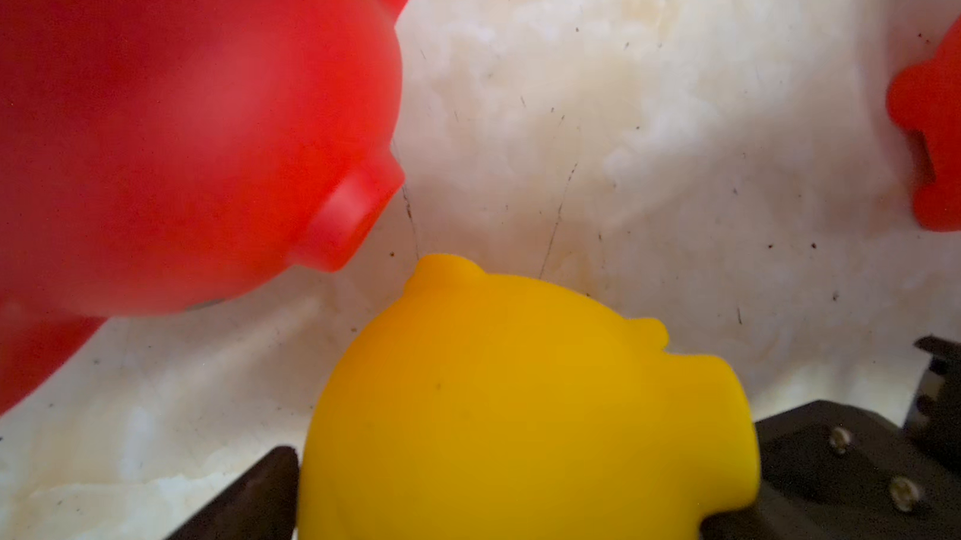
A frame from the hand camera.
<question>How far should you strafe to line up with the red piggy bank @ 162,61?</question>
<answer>Should be 1.7 inches left.</answer>
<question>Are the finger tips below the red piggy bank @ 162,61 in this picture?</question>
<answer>Yes.</answer>
